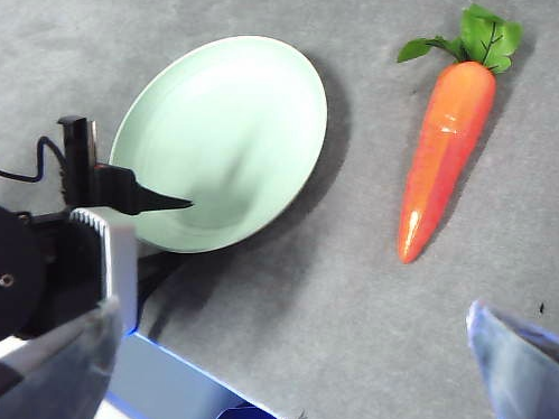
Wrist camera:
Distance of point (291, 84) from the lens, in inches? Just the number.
17.0

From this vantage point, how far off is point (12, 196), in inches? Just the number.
20.5

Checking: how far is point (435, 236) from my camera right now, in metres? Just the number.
0.334

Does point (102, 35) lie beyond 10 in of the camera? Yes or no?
yes

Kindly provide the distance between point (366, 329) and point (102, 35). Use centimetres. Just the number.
43.9

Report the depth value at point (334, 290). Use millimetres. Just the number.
348

